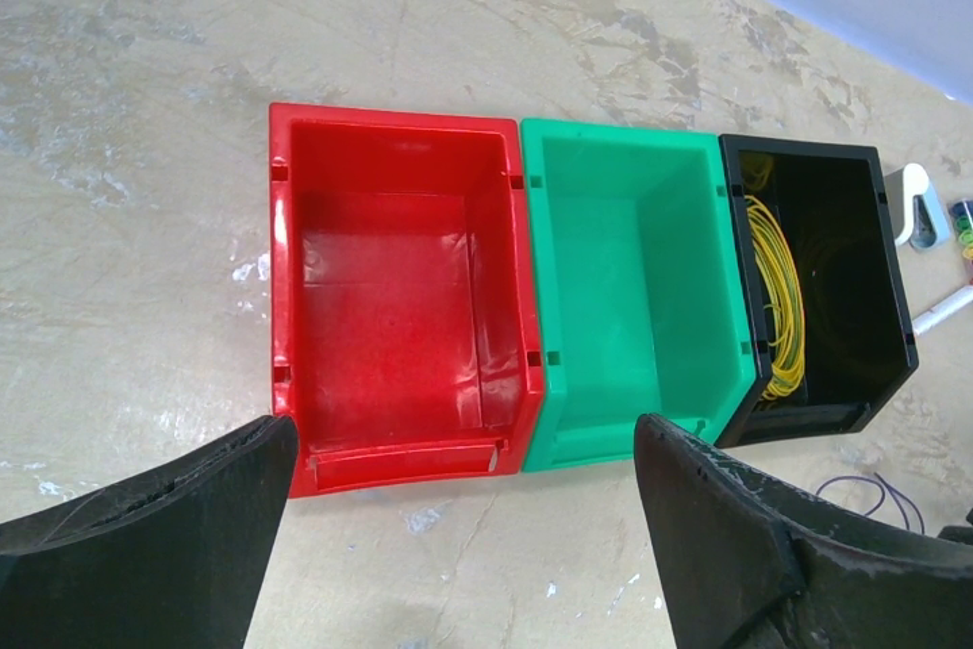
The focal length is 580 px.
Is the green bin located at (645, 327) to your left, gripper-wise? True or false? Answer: false
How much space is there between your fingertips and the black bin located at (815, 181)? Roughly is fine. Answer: 35 cm
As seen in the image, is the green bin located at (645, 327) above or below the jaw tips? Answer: above
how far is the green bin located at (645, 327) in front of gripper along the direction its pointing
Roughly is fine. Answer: 18 cm
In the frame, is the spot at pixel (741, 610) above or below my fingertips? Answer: below
